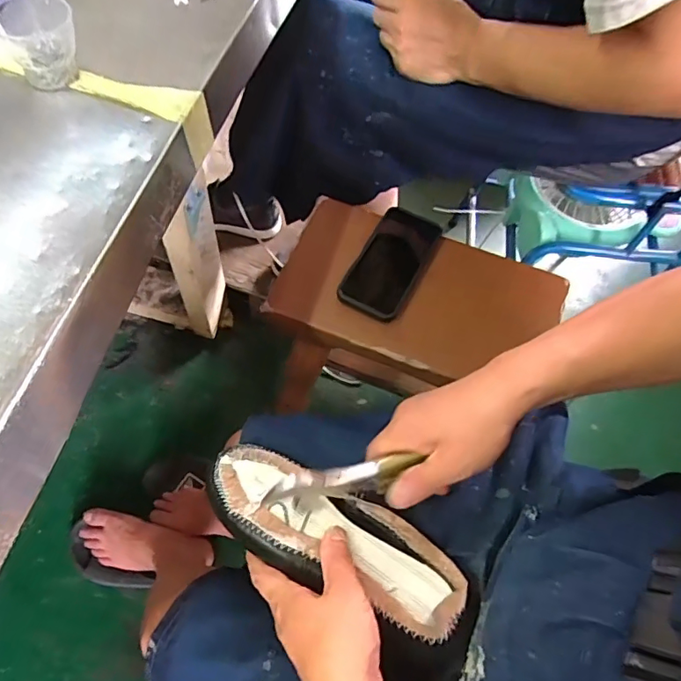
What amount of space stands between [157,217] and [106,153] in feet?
0.212

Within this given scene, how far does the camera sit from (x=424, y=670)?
0.393 m

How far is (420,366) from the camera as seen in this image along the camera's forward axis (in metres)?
0.610

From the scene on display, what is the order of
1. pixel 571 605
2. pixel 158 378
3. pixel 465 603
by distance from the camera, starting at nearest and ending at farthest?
pixel 571 605
pixel 465 603
pixel 158 378

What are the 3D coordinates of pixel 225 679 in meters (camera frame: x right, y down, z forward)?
(-0.096, 0.283, 0.402)

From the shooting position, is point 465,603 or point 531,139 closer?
point 465,603

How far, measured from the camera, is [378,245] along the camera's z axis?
35.18 inches

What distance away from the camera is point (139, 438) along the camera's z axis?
3.183 feet

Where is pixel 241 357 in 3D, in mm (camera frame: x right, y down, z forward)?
(-223, 41, 1135)

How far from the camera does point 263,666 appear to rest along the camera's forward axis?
408mm

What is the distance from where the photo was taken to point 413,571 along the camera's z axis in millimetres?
394

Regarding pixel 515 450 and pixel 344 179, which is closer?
pixel 515 450

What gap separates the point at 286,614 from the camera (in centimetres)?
35.7

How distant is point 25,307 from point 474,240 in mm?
930

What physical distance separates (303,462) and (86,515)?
58.8 centimetres

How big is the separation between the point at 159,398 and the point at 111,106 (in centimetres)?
69.1

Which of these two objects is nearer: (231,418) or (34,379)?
(34,379)

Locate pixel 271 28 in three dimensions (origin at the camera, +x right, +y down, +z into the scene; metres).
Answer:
(-0.076, -0.331, 0.572)

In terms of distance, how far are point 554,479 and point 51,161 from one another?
0.500m

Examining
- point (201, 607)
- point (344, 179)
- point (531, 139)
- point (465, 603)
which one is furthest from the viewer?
point (344, 179)

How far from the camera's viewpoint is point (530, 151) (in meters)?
0.654

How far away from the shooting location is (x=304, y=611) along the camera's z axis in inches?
13.73

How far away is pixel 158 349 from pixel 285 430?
670 millimetres
